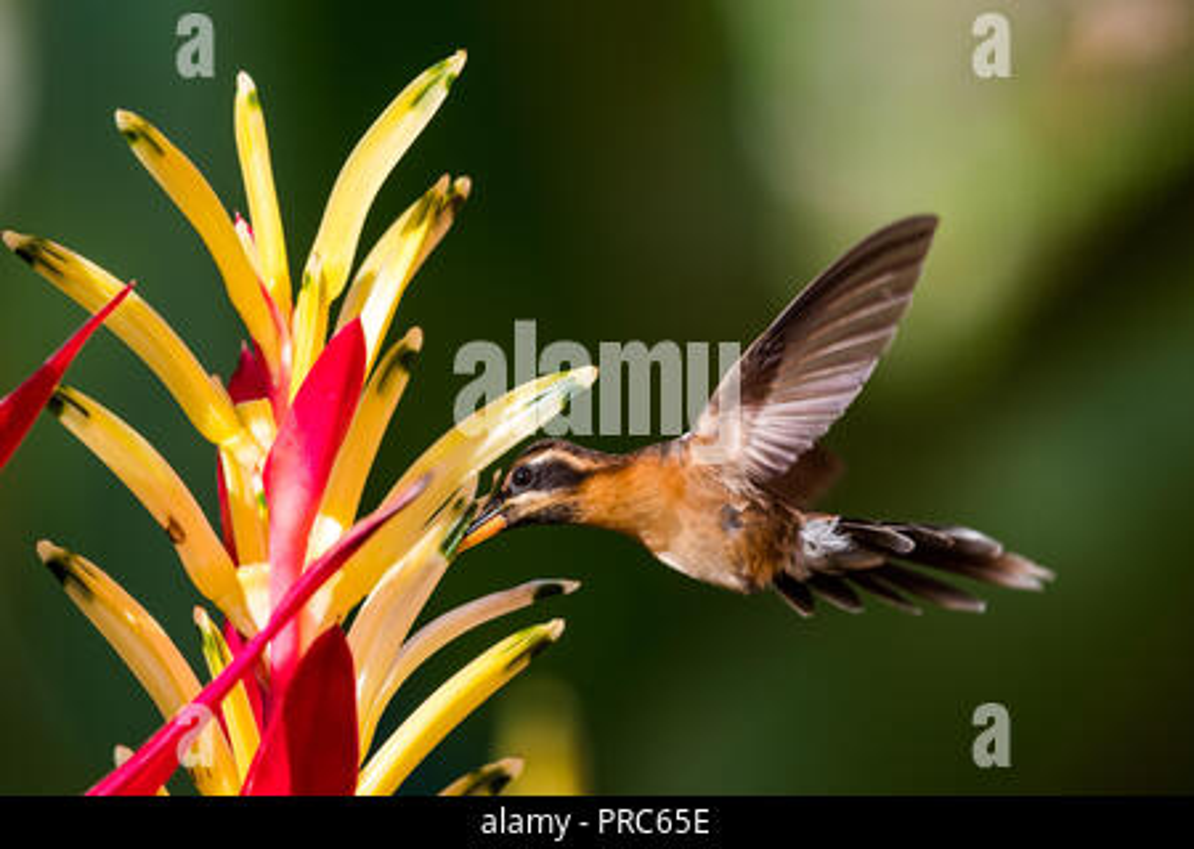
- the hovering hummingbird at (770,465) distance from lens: 33.1 centimetres
